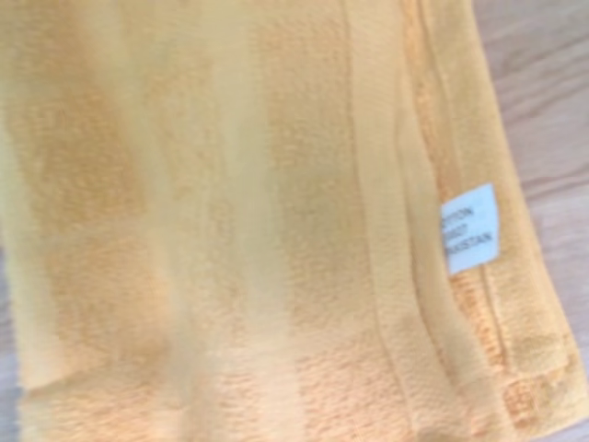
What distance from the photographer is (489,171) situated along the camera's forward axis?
0.185 metres

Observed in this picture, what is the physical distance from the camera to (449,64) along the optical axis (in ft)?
0.620

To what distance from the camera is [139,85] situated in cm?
18.9

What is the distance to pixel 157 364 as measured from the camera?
0.632 ft

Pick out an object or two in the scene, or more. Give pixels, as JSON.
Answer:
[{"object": "towel", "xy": [240, 222]}]

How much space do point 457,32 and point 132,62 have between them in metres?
0.111

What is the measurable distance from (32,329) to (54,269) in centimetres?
2.2

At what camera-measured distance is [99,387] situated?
0.623 feet

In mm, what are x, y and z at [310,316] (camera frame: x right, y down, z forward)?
(3, 30, 180)

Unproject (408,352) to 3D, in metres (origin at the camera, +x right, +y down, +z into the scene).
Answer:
(0.036, 0.043, 0.188)

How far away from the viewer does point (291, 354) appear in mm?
181

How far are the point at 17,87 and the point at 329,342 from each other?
0.132 metres

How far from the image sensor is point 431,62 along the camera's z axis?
0.190 m

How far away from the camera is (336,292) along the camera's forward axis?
0.594 feet

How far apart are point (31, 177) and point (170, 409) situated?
9.1cm
